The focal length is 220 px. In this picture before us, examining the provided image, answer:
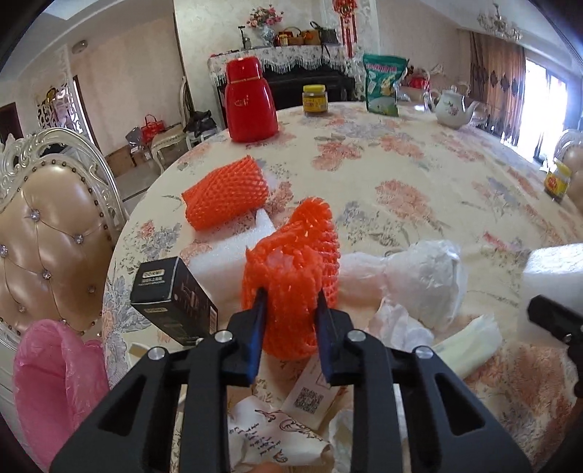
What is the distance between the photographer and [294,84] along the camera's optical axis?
6.294 ft

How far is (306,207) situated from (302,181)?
0.815 ft

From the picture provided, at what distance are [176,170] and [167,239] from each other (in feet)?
0.88

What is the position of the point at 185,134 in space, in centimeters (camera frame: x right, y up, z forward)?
(-118.7, 118.6, 214.7)

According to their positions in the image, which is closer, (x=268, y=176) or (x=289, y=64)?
(x=268, y=176)

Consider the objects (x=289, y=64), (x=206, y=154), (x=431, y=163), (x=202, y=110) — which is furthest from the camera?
(x=202, y=110)

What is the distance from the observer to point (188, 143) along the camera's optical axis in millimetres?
2108

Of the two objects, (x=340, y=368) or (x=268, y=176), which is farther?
(x=268, y=176)

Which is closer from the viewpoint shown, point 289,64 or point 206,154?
point 206,154

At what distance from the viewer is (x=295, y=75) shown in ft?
6.39

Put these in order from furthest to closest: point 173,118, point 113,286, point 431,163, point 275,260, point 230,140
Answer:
point 173,118
point 230,140
point 431,163
point 113,286
point 275,260

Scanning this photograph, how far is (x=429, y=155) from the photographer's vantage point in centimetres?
42.5

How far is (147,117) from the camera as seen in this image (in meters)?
2.72

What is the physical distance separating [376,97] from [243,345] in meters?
0.86

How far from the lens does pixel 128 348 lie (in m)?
0.18

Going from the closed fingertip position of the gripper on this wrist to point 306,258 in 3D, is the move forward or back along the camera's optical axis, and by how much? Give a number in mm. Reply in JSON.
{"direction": "back", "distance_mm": 20}

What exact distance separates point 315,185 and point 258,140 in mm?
285

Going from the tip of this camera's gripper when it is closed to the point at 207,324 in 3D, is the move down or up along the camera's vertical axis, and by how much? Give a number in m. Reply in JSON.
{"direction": "down", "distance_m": 0.037}

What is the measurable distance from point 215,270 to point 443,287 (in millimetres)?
191

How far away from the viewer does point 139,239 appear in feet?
1.01

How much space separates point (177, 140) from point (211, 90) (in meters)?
0.69

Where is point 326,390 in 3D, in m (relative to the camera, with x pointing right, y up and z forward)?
(0.026, -0.109, 0.134)

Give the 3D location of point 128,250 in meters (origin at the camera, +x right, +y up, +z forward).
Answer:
(-0.257, -0.018, 0.291)

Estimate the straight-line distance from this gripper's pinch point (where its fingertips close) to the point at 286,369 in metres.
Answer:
0.08

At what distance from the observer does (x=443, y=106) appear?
567mm

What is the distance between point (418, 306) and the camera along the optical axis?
0.15 m

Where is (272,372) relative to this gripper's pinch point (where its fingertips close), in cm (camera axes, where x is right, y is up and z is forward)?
(-1.4, -7.4, 3.1)
